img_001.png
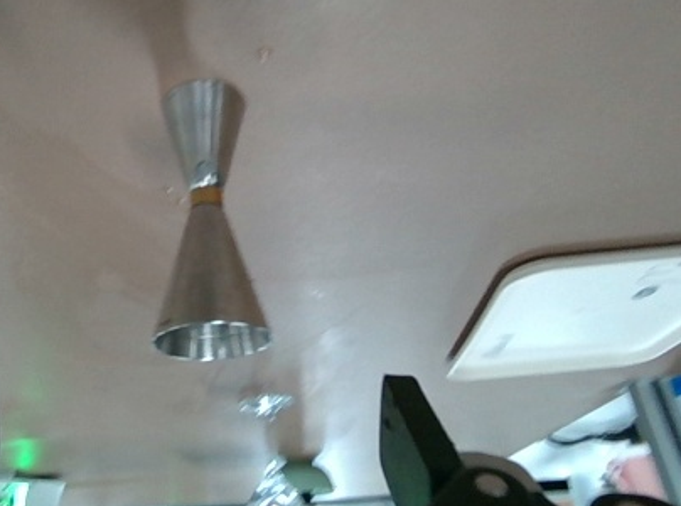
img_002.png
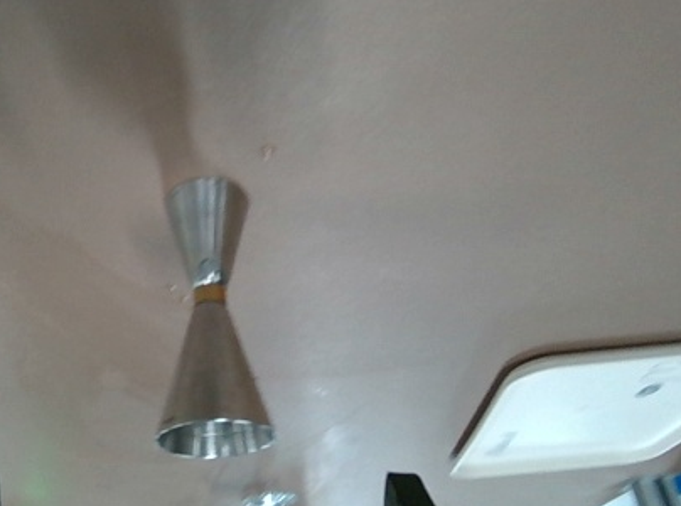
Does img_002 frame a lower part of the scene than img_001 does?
no
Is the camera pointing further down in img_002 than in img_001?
no
